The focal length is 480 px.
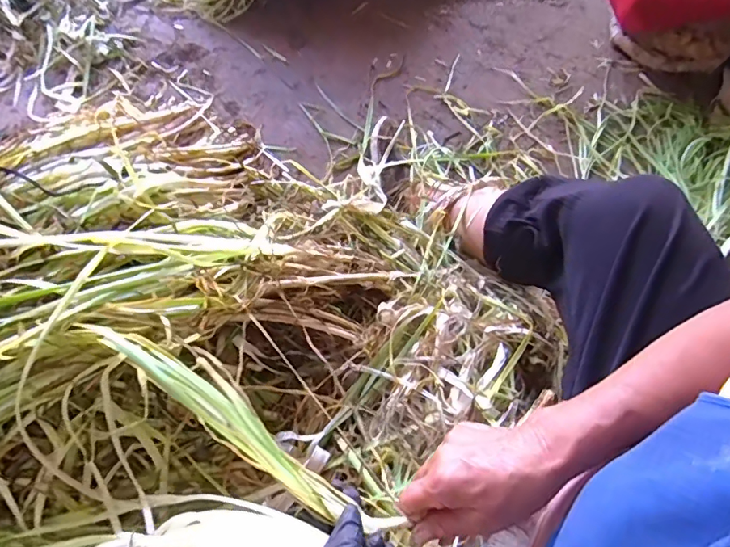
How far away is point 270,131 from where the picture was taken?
3.306 feet

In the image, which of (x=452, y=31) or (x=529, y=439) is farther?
(x=452, y=31)

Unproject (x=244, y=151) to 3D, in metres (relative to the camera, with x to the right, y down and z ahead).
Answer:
(-0.183, -0.188, 0.750)

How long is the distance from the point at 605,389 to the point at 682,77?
1126mm

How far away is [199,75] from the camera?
42.74 inches

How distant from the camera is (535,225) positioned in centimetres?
60.1

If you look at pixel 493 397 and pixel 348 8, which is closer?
pixel 493 397

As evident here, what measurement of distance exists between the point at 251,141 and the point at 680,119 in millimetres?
927

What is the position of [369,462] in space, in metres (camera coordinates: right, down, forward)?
(0.007, 0.207, 0.533)

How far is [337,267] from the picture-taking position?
0.660 meters

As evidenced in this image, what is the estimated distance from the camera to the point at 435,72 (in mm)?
1114

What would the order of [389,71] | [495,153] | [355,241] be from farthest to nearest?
[389,71] > [495,153] > [355,241]

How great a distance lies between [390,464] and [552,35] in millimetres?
1129

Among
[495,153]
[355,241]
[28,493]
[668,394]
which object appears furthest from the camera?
[495,153]

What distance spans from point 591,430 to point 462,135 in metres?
0.775

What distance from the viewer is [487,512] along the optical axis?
1.168 ft

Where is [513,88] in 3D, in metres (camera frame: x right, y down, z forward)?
(0.345, -0.427, 1.094)

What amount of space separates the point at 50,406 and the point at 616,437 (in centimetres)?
51.5

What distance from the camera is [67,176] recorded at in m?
0.593

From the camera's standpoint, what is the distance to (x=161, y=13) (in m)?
1.184

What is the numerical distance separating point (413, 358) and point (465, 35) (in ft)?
3.050

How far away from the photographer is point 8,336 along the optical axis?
0.495m

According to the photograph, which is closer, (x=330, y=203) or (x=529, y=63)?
(x=330, y=203)
